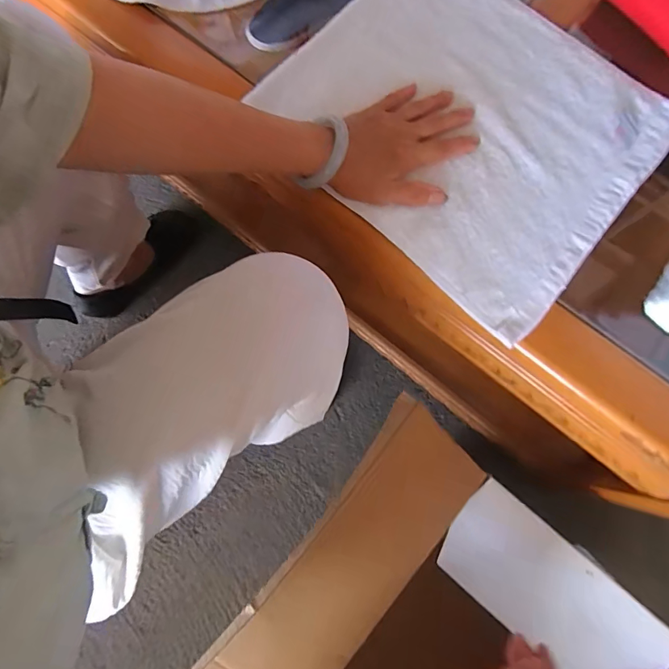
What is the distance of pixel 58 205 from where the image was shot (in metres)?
0.480

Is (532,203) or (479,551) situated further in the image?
(479,551)

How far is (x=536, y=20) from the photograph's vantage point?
1.493 ft

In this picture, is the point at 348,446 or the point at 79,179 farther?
the point at 348,446

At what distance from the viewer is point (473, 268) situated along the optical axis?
38.8cm

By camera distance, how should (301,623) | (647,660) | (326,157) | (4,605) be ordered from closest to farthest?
(4,605) → (326,157) → (301,623) → (647,660)

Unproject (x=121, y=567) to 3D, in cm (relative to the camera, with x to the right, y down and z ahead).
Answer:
(-18.0, 19.5, 37.1)

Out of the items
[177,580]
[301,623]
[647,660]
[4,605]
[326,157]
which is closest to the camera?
[4,605]

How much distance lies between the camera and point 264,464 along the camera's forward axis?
0.720 meters

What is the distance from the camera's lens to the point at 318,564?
0.415 meters

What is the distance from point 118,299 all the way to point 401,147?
0.584 metres

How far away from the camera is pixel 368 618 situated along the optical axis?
17.63 inches

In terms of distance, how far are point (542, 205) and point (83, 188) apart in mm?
494

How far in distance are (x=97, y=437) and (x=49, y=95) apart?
236 mm

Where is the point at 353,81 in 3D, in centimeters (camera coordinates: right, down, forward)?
(2.0, -27.0, 43.1)

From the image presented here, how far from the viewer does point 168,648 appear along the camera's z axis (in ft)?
2.103

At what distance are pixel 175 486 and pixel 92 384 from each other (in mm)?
103

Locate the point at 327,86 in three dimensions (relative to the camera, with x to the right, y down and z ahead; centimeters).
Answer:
(-0.7, -26.4, 43.1)

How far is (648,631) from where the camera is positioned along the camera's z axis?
18.04 inches

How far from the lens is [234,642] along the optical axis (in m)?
0.397

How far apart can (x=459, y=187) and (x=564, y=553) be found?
0.407m

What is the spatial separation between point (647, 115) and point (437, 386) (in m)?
0.430
